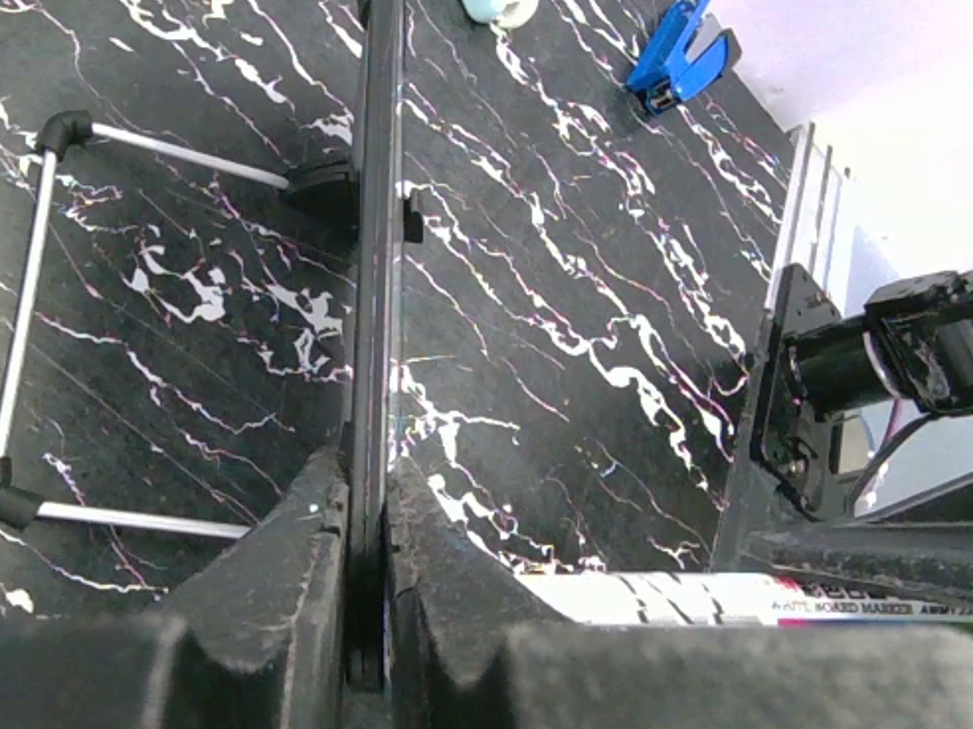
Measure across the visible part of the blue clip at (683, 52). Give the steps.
Actual size ≈ 5.8 cm
Opposite edges: (659, 24), (709, 82)
Size in the image = sqrt((709 - 659)^2 + (82 - 24)^2) = 77 px
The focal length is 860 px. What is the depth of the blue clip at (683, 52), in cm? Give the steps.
Depth = focal length * actual size / size in the image = 860 * 5.8 / 77 = 64.8 cm
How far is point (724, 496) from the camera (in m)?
0.52
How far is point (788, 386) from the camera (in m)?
0.59
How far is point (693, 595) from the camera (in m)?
0.16
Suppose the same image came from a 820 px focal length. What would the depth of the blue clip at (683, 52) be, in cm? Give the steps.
Depth = focal length * actual size / size in the image = 820 * 5.8 / 77 = 61.8 cm
